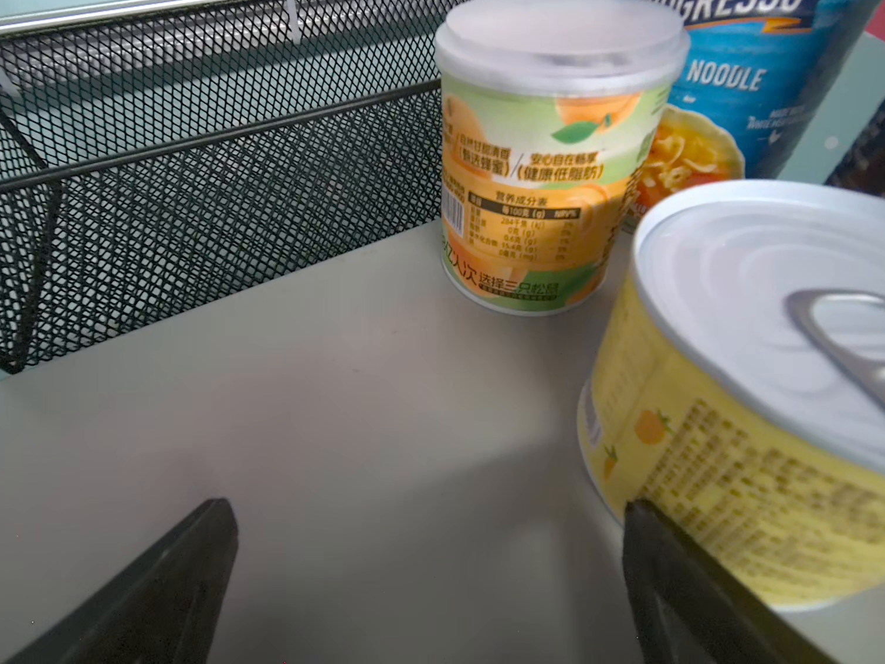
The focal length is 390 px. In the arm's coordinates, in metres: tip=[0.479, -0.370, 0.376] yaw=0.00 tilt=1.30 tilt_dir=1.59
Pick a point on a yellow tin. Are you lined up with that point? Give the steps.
Yellow tin: pixel (732, 423)
Going straight down, the gripper lands at: (424, 547)
Offset right in the image ~ 0.054 m
Offset up in the image ~ 0.000 m
Image right, in the arm's axes = (cos(yaw), sin(yaw)) = (cos(0.00), sin(0.00)) = (1.000, 0.000)
Image up, in the arm's axes = (-sin(yaw), cos(yaw)) = (0.000, 1.000)
Move = offset right * image right + offset up * image up = 0.054 * (1.000, 0.000) + 0.000 * (0.000, 1.000) = (0.054, 0.000) m
Goal = tip + move = (0.479, -0.370) + (0.054, 0.000) = (0.533, -0.370) m
Length of the move = sqrt(0.054**2 + 0.000**2) = 0.054 m
Lined up (within 0.02 m)? 0.054 >= 0.02, so no
